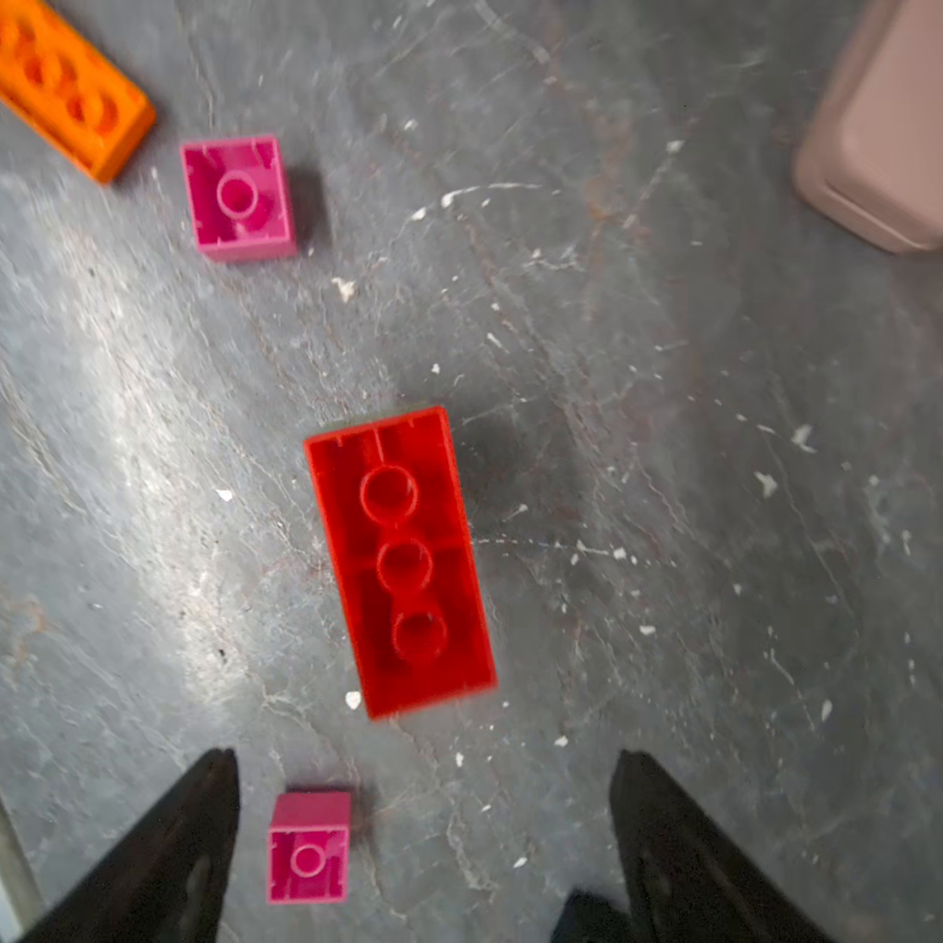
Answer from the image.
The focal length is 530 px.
**Is the red block seen at <381, 466> small enough across to fit a 0.044 m opening? (yes/no)**
Yes

**How far do you reckon the red block seen at <381, 466> is from the orange brick seen at <9, 41>?**
Around 0.192 m, point to point.

**As seen in the photo, which lies farther from the camera: the red block seen at <381, 466> or the orange brick?**
It's the orange brick.

